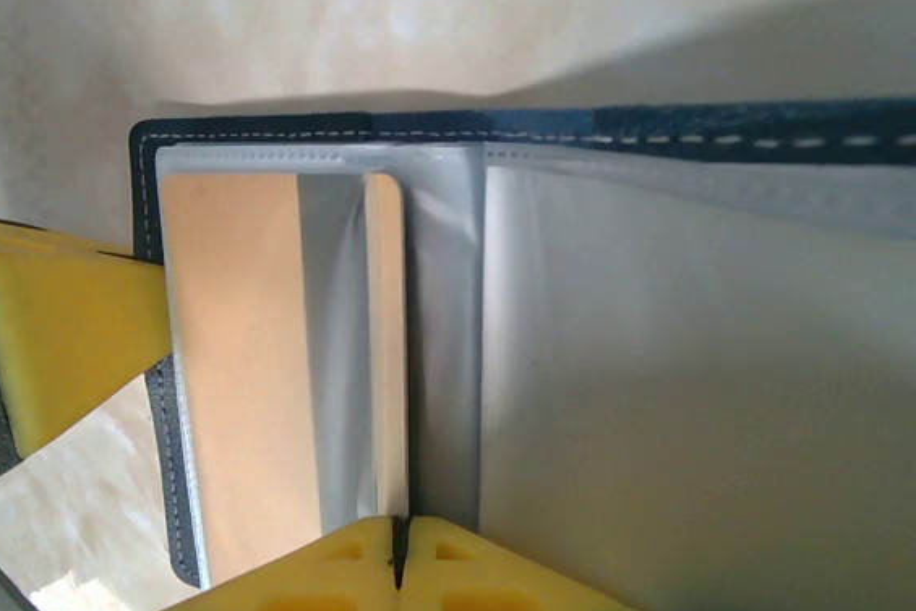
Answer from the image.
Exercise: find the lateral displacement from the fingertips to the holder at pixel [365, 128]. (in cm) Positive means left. +0.5
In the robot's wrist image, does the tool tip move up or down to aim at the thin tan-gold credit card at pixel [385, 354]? up
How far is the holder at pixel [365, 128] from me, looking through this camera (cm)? 9.6
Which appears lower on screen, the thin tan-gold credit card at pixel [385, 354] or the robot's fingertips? the robot's fingertips
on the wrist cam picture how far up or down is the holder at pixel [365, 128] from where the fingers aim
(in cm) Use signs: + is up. +5.5
